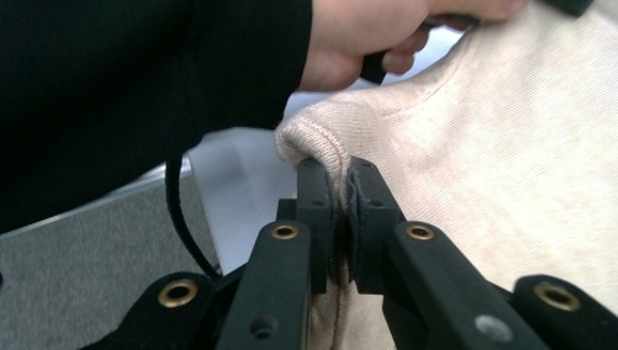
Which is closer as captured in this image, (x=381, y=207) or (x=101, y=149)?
(x=381, y=207)

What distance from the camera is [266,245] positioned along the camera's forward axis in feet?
0.226

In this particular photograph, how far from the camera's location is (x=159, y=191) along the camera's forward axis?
112.0 centimetres

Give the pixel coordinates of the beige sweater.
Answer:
[510,159]

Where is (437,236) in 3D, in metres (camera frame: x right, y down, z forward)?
(0.029, 0.014, 0.071)

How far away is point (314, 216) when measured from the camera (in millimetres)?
82

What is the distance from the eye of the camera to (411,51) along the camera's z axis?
19.5 centimetres

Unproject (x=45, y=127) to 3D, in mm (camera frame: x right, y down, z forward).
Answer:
(-101, -18, 120)

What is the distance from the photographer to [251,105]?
16.3 centimetres

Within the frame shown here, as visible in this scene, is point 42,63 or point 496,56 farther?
point 496,56

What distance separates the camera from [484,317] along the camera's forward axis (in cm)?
5.0

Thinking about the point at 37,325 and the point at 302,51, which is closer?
the point at 302,51

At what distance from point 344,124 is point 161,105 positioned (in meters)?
0.081

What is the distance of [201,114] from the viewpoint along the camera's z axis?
14.9 cm

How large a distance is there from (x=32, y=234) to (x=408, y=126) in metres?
1.297

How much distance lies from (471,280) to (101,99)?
140 mm

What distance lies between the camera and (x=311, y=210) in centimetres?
8.2

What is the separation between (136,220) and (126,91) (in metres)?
1.061
